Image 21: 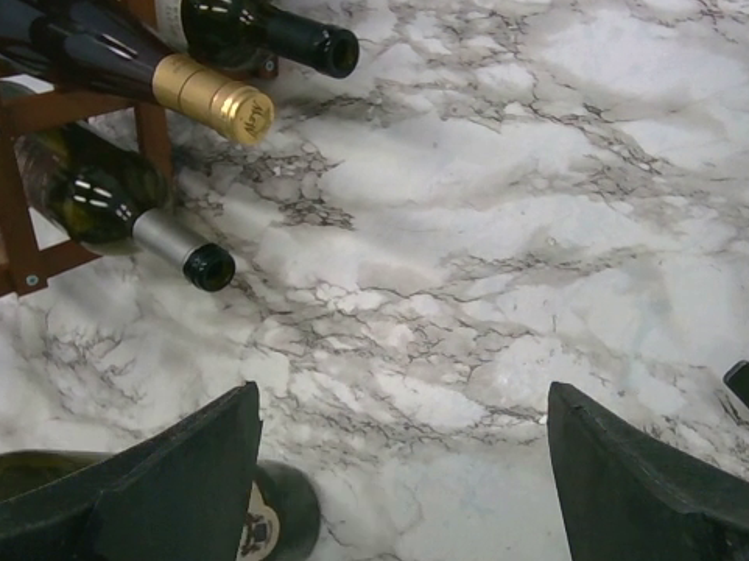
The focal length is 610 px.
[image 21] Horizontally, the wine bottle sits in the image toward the left.
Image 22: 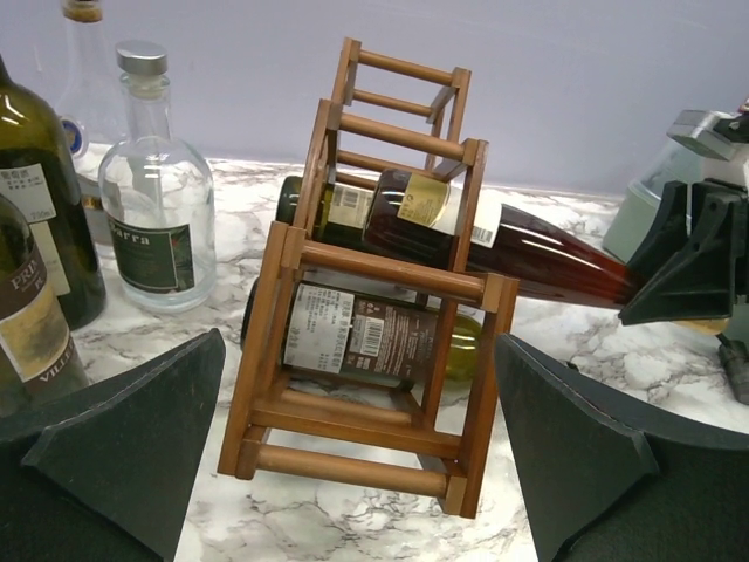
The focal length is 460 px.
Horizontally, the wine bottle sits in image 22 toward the left.
